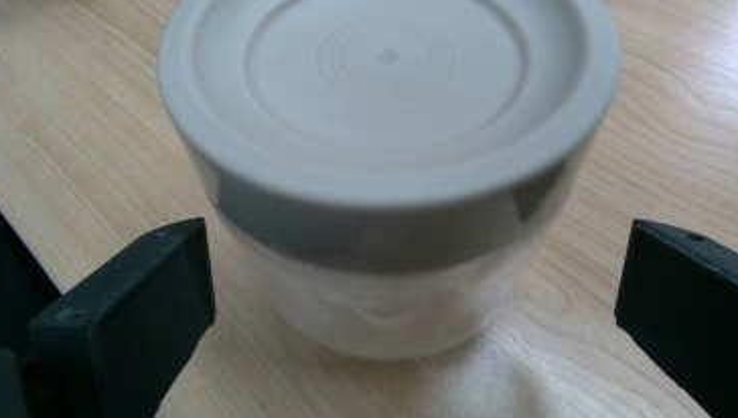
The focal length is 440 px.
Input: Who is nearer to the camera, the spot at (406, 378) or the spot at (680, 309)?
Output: The spot at (680, 309)
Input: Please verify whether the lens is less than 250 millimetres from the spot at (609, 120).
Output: Yes
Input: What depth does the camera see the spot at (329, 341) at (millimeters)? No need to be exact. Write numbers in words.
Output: One hundred thirty-two millimetres
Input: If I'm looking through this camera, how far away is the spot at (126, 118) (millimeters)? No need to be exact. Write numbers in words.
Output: One hundred ninety-two millimetres
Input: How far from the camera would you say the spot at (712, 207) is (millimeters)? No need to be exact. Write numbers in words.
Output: One hundred fifty-four millimetres
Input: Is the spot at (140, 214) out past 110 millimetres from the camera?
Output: Yes
